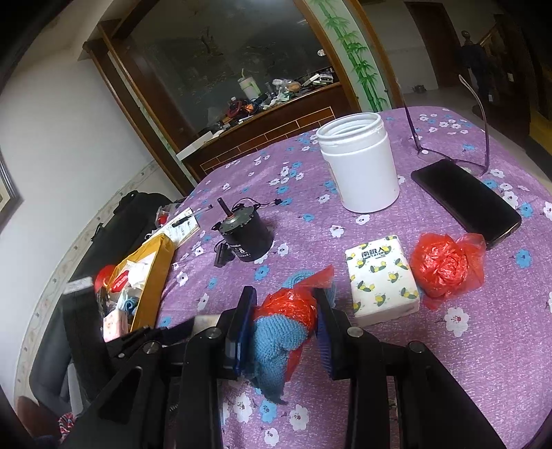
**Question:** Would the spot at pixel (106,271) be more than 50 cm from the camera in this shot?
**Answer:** yes

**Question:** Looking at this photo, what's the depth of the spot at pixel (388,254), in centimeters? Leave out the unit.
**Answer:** 16.4

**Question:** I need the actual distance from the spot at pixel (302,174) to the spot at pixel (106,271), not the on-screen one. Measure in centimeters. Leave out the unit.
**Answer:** 97.5

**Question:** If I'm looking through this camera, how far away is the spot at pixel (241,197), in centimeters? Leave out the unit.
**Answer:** 46.1

